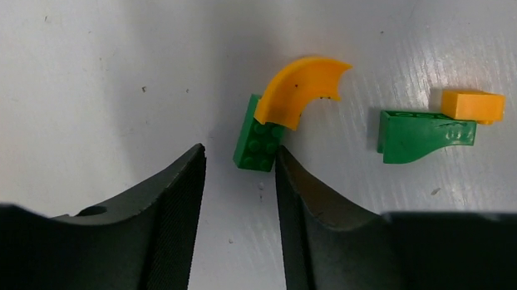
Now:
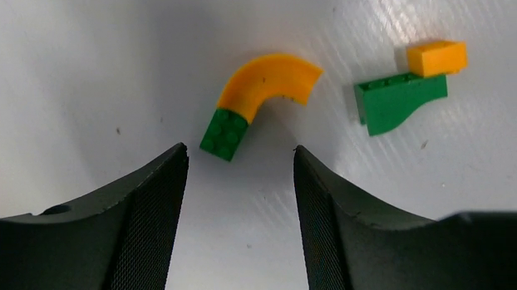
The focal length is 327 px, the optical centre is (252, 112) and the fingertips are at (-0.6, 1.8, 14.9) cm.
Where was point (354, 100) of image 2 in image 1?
[377, 126]
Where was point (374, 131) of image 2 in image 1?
[389, 159]
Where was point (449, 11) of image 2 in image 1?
[496, 64]
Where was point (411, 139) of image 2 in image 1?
[423, 181]
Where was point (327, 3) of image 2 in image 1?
[377, 25]
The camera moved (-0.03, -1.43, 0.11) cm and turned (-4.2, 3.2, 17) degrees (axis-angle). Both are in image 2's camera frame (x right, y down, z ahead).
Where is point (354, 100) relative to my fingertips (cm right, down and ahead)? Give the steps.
Same point in image 1: (377, 126)
Lens distortion: small
Without the rotation = (377, 126) rotated by (4.2, -3.2, -17) degrees = (352, 68)
Disparity in y = 68 − 100 = -32 px
Pixels from centre = 68 − 112 = -44 px
Depth = (focal length × move down − pixels from centre × move ahead) / disparity = (327 × (-1.43) − (-44) × 0.11) / (-32) = (-467.61 − (-4.84)) / (-32) = -462.77 / (-32) = 14.5 cm
Right of the camera = (x − centre x) × depth / focal length = (354 − 252) × 14.5 / 327 = 4.5 cm
Down from the camera = (y − centre y) × depth / focal length = (100 − 112) × 14.5 / 327 = -0.5 cm
Offset = (right, down, depth) − fingertips = (4.5, -0.5, 14.5) − (-0.6, 1.8, 14.9) = (5.1, -2.3, -0.4) cm
If I closed now, would that point be between the fingertips? no
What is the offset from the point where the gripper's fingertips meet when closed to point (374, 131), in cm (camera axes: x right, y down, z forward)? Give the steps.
Same point in image 1: (389, 159)
Lens distortion: small
Without the rotation = (389, 159) rotated by (4.2, -3.2, -17) degrees = (372, 96)
Disparity in y = 96 − 131 = -35 px
Pixels from centre = 96 − 112 = -16 px
Depth = (focal length × move down − pixels from centre × move ahead) / disparity = (327 × (-1.43) − (-16) × 0.11) / (-35) = (-467.61 − (-1.76)) / (-35) = -465.85 / (-35) = 13.3 cm
Right of the camera = (x − centre x) × depth / focal length = (374 − 252) × 13.3 / 327 = 5.0 cm
Down from the camera = (y − centre y) × depth / focal length = (131 − 112) × 13.3 / 327 = 0.8 cm
Offset = (right, down, depth) − fingertips = (5.0, 0.8, 13.3) − (-0.6, 1.8, 14.9) = (5.6, -1.0, -1.6) cm
If I closed now, would that point be between the fingertips? no
